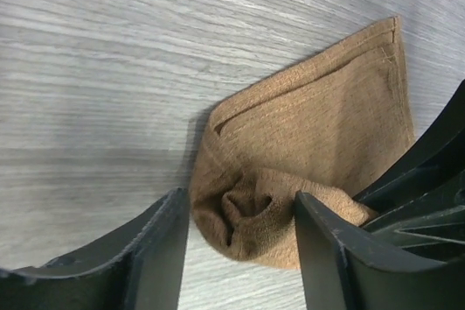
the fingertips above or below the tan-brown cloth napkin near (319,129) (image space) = below
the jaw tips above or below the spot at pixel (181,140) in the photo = below
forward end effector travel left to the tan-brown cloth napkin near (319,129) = 7.3 cm
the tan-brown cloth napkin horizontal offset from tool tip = right by 4.9 cm
